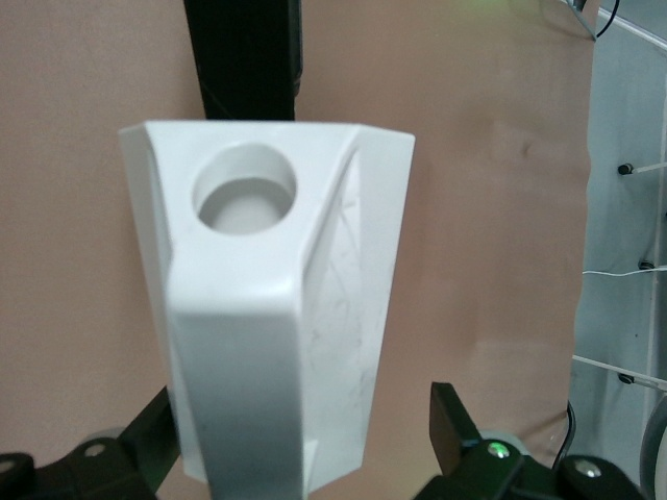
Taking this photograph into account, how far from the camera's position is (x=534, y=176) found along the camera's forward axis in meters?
0.666

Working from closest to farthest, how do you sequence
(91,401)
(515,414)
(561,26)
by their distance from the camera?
(91,401) < (515,414) < (561,26)

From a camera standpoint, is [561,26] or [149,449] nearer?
[149,449]

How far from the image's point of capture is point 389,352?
55.6 centimetres

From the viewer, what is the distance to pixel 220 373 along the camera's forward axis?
9.1 cm

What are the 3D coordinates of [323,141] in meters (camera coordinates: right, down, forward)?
(-0.003, -0.028, 0.100)

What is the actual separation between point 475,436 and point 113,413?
0.428m

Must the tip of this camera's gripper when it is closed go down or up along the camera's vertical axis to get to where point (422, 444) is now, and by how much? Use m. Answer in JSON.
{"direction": "down", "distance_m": 0.211}

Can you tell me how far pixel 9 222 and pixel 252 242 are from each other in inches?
16.65

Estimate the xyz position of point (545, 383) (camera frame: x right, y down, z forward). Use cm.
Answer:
(35.2, 21.8, 67.6)

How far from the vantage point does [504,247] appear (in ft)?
2.102

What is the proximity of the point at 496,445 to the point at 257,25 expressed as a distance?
0.179 metres

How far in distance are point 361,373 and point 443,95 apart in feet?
1.813

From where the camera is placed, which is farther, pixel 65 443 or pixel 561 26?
pixel 561 26

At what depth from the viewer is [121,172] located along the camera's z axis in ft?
1.397

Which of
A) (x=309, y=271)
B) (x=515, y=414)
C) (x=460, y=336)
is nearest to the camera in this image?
(x=309, y=271)

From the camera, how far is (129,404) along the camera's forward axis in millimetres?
428

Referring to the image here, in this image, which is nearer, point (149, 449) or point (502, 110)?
point (149, 449)

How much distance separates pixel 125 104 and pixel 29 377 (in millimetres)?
293

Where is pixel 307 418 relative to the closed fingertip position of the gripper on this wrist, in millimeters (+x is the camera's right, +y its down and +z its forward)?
(1, -11, -37)

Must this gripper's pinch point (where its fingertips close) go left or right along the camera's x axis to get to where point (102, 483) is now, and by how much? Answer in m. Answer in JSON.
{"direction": "left", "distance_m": 0.043}

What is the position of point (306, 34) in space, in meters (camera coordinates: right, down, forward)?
(-0.038, -0.279, 0.509)

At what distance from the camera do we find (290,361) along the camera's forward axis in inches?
3.58

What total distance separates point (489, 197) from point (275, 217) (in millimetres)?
592

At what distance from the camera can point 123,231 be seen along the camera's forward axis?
0.426 m

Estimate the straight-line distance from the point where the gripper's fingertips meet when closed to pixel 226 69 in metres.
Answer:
0.153

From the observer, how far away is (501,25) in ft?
2.101
